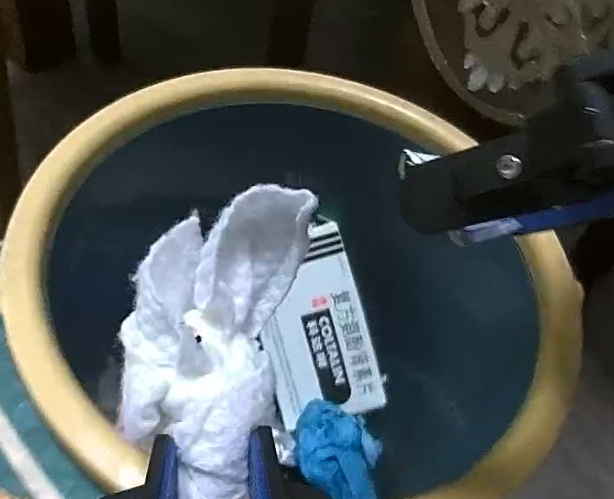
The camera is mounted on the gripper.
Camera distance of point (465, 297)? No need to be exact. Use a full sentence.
Point (465, 297) lies at roughly 31 cm from the camera.
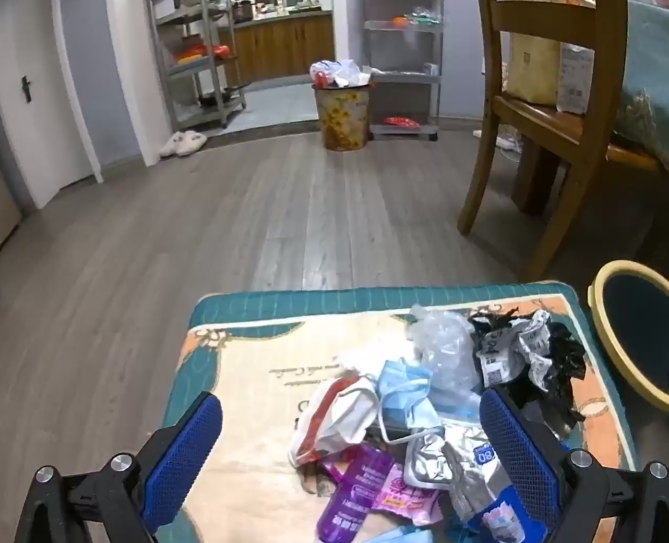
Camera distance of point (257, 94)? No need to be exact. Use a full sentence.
Point (257, 94) lies at roughly 275 cm from the camera.
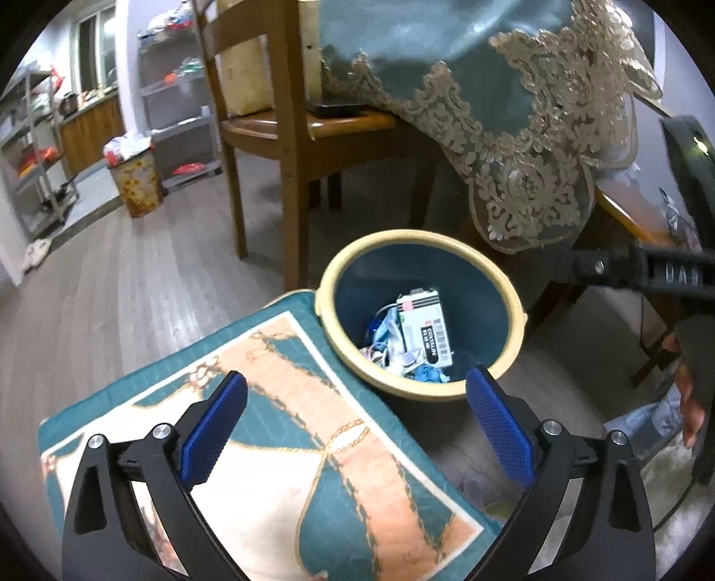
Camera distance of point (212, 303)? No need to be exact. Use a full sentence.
Point (212, 303) lies at roughly 64 cm from the camera.
